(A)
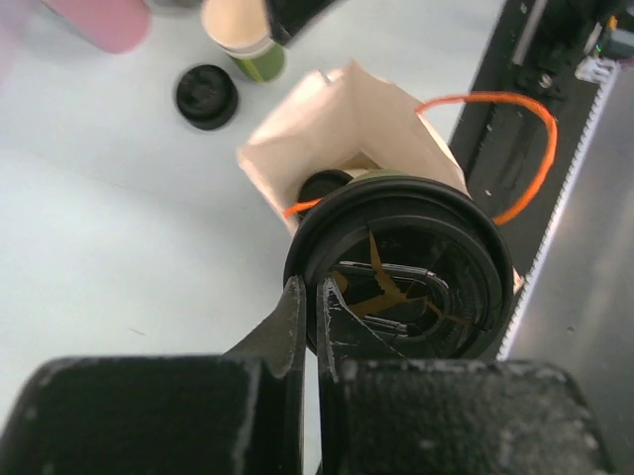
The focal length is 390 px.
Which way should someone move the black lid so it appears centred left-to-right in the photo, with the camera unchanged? right
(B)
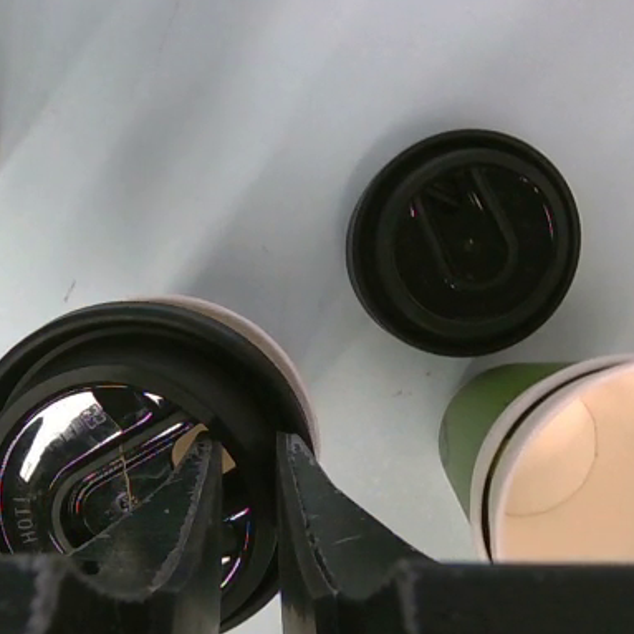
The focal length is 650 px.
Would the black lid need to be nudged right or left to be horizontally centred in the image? left
